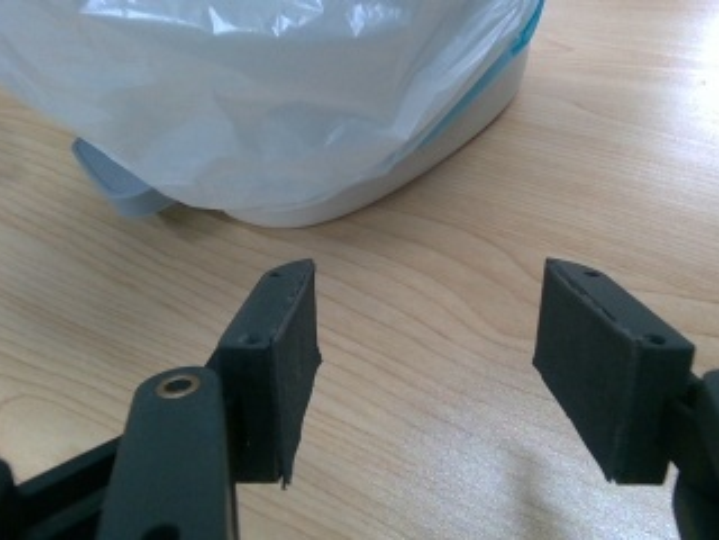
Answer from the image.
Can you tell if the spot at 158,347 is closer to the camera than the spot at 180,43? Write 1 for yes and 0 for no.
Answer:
0
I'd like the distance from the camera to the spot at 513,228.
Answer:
About 181 millimetres from the camera.
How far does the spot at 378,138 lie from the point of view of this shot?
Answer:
143 millimetres, roughly.
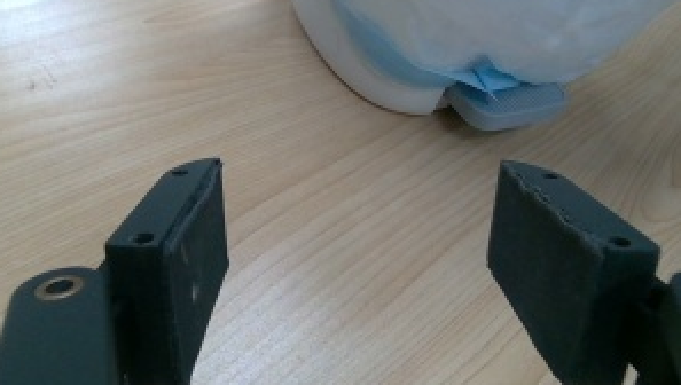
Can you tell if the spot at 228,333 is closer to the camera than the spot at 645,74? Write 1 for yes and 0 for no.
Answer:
1
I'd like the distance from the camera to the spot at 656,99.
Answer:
About 369 millimetres from the camera.
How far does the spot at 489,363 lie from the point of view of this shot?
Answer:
209 millimetres, roughly.
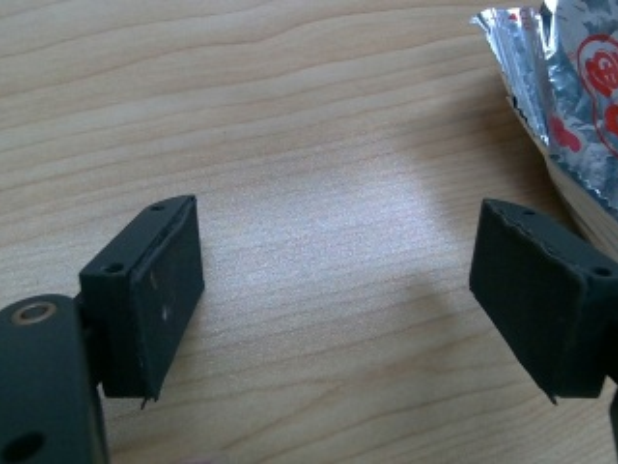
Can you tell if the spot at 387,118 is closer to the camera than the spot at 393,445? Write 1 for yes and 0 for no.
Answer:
0
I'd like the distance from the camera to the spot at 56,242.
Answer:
About 107 millimetres from the camera.
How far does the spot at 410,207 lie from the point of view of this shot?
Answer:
124 millimetres, roughly.
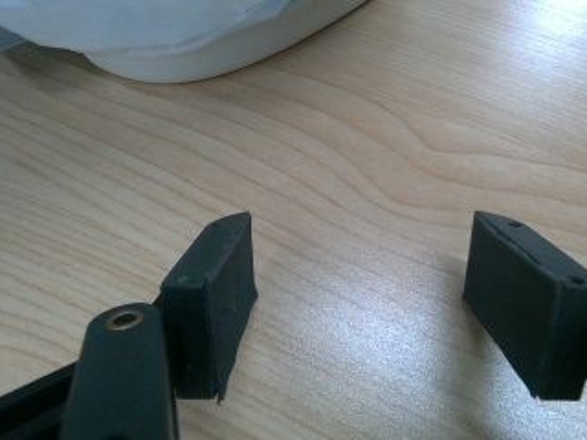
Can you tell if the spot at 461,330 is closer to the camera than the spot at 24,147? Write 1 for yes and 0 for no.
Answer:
1
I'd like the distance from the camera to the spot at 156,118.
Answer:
About 144 millimetres from the camera.
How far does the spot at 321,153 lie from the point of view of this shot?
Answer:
131 millimetres, roughly.
